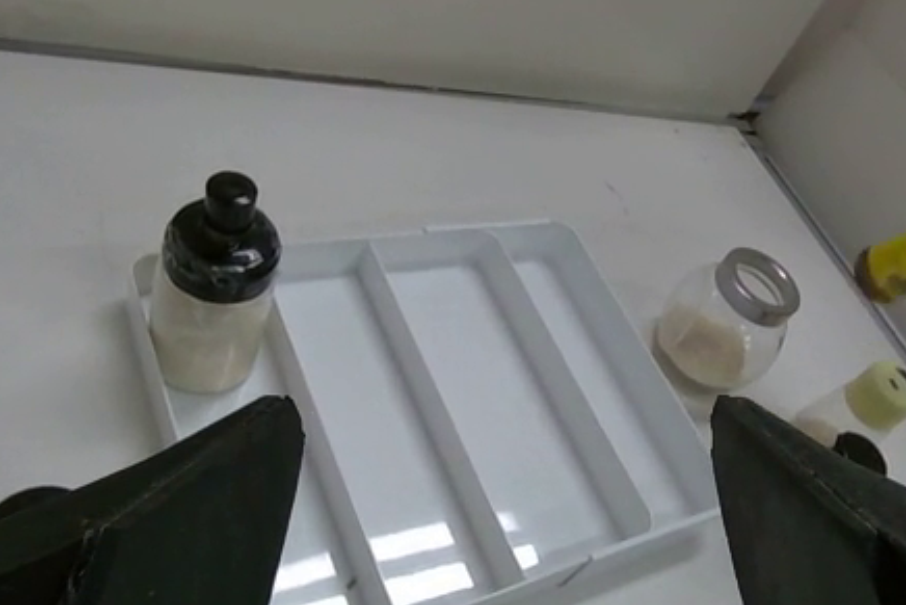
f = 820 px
Given the gripper's current pointing direction, how far ahead of the fingertips is the white divided tray at (499, 448)?
1. 0.20 m
2. 0.28 m
1
Relative to my fingertips, how far to the side is the white divided tray at (499, 448) in metres? Round it.
Left 0.02 m
Compared with the jaws, is the bottle at (219, 265) on the left or the right?
1. left
2. right
1
What is the projected distance from the fingertips to the bottle at (219, 265) along the approach direction?
1. 0.09 m
2. 0.42 m
3. 0.04 m
4. 0.20 m
4
